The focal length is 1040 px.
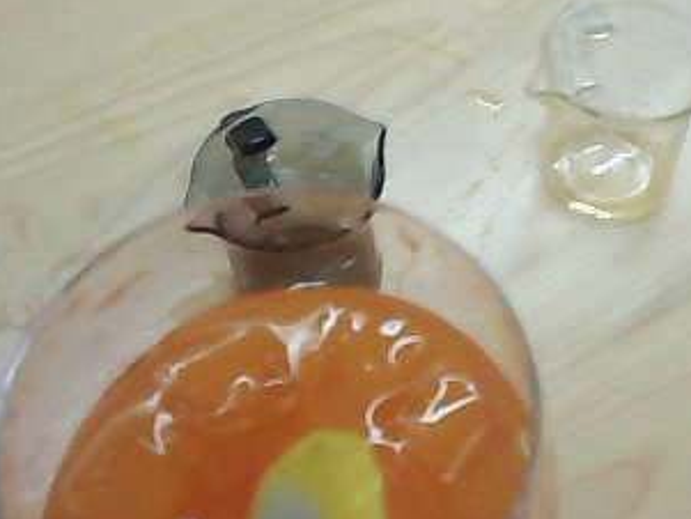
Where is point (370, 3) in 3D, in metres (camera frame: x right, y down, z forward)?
(0.011, -0.110, 0.443)

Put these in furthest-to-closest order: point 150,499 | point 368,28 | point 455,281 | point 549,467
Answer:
point 368,28
point 455,281
point 549,467
point 150,499

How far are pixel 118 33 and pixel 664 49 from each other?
0.23m

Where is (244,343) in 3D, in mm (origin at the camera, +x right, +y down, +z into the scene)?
(-16, 13, 171)

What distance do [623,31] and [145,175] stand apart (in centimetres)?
20.4

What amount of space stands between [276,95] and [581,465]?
18.9 centimetres

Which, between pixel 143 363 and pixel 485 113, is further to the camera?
pixel 485 113

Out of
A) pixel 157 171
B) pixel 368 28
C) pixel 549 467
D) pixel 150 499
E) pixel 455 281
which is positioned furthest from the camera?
pixel 368 28

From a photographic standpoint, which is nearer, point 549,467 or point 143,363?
point 143,363

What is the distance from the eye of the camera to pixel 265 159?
0.34 meters

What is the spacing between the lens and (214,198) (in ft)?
1.04

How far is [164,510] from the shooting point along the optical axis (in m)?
0.16

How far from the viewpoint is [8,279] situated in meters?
0.38

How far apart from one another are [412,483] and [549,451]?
0.590 ft

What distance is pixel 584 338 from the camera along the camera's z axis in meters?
0.35

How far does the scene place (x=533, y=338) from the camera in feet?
1.15

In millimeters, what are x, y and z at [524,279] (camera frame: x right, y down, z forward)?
(63, 7, 363)

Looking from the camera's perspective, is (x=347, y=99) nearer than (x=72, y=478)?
No

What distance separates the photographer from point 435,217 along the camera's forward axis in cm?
38.1

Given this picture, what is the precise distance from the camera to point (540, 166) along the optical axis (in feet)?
1.28

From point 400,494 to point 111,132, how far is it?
28.4 centimetres

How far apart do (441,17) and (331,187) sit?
14.3 centimetres

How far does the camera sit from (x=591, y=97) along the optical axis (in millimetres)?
407
